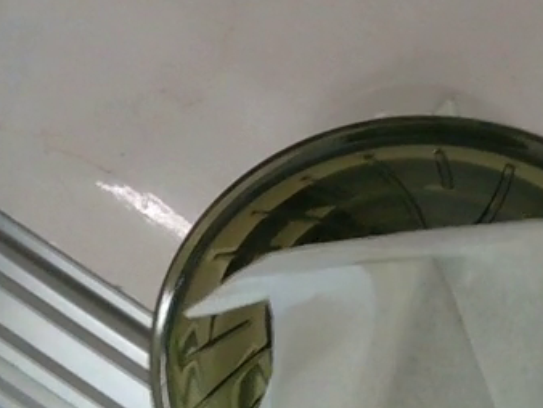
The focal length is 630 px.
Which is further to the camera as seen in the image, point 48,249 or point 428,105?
point 48,249

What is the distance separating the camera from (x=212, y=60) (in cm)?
30.2

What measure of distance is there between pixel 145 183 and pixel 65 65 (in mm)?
71

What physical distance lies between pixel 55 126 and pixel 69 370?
0.455ft

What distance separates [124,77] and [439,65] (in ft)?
0.488

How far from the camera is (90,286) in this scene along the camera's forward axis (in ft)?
1.117

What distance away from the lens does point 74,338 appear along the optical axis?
0.349 meters

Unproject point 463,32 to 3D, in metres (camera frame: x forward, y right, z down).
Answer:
(0.277, 0.082, -0.073)

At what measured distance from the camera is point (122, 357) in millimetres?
345

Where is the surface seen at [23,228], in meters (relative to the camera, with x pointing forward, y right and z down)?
(0.342, -0.136, 0.014)

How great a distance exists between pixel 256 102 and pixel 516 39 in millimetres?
117

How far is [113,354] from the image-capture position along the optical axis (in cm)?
34.6

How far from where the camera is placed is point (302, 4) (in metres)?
0.289

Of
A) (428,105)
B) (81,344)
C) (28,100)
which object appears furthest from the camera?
(81,344)

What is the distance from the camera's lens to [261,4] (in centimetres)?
29.3

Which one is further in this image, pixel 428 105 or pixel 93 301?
pixel 93 301

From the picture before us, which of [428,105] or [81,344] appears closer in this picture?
[428,105]

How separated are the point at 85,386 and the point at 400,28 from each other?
0.254 meters

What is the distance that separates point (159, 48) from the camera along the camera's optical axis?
30.7 centimetres

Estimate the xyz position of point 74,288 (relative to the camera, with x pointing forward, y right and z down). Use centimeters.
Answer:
(34.3, -10.8, 4.7)

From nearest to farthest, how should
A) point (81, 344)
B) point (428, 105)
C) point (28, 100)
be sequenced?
point (428, 105) → point (28, 100) → point (81, 344)

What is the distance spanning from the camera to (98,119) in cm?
32.1

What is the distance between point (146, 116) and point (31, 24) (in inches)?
2.93
